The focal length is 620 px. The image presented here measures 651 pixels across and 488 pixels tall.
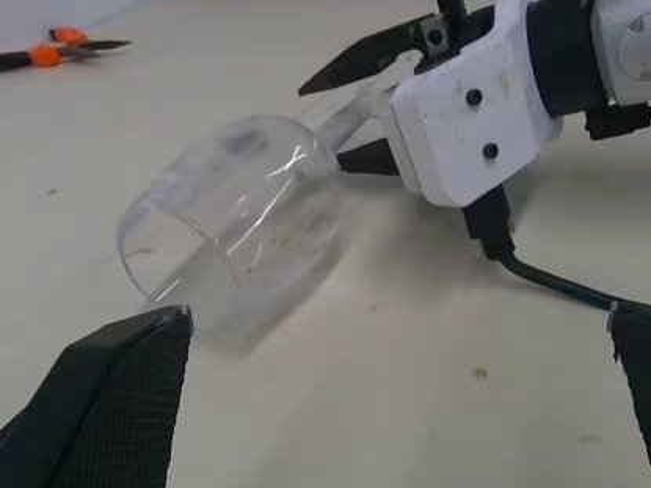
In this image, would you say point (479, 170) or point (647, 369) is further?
point (479, 170)

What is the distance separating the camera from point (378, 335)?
0.25m

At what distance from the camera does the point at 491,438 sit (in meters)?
0.20

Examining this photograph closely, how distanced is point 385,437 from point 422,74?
12.6 centimetres

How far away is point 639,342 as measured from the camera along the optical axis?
0.09m

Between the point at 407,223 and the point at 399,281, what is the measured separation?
0.145 ft

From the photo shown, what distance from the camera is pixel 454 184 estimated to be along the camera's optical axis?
22.5cm

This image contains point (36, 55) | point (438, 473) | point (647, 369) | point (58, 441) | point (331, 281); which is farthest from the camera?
point (36, 55)

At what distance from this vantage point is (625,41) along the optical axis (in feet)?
0.72

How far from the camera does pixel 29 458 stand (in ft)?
0.20

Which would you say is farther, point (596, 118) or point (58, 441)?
point (596, 118)

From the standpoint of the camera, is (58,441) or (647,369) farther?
(647,369)

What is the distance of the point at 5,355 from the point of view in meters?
0.27

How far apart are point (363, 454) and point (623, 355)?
0.12 m

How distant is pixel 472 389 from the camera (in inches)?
8.63

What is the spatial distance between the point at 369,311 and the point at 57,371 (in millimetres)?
194

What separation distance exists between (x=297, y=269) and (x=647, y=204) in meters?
0.17

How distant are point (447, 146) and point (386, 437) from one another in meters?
0.10

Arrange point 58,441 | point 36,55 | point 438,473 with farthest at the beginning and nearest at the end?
point 36,55
point 438,473
point 58,441

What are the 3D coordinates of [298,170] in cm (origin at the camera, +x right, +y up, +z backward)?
(-1.0, 3.1, -25.9)

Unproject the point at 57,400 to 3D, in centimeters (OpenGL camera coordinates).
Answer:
(-3.0, -1.7, -6.9)

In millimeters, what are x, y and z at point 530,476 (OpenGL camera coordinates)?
(64, -72, -188)

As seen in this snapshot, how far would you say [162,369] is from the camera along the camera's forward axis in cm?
9.0
